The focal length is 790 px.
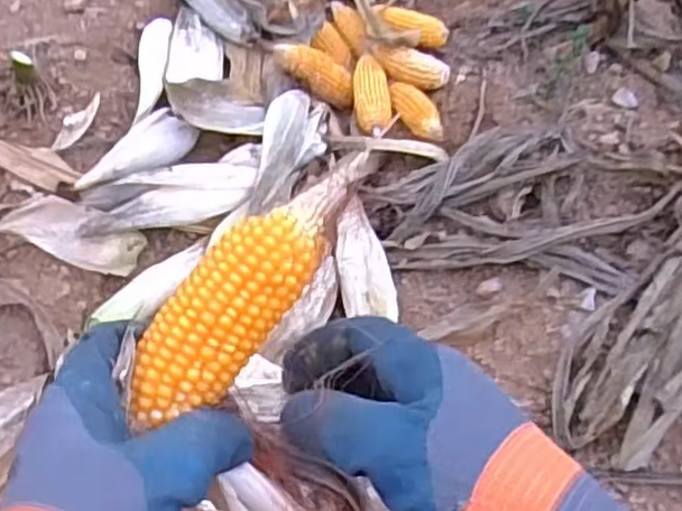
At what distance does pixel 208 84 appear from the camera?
3.323ft

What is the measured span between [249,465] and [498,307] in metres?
0.565

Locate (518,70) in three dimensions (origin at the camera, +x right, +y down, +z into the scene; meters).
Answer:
(0.244, -0.257, 1.108)

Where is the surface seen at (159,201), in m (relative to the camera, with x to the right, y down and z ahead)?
(-0.209, -0.063, 0.890)

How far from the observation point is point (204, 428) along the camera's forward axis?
0.300 metres

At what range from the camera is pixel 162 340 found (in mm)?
305

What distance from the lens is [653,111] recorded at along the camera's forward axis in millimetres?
1023

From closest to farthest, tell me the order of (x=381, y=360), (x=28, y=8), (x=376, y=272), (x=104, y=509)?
1. (x=104, y=509)
2. (x=381, y=360)
3. (x=376, y=272)
4. (x=28, y=8)

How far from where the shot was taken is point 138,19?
3.583 feet

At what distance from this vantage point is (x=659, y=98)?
3.382ft

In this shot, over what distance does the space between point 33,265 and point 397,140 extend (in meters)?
0.478

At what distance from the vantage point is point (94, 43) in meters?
1.032

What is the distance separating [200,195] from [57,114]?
226 mm

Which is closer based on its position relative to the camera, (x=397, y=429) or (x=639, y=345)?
(x=397, y=429)

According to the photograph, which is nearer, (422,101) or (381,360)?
(381,360)

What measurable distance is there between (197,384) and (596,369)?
56.5 centimetres

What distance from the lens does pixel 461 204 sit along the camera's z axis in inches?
37.55

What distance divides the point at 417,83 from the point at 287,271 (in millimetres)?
825

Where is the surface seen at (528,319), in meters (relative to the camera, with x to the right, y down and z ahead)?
(0.200, 0.069, 0.869)

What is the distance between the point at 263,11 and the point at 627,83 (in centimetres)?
51.4

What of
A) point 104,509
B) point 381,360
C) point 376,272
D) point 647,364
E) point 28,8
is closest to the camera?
point 104,509

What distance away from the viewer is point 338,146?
1.036 m
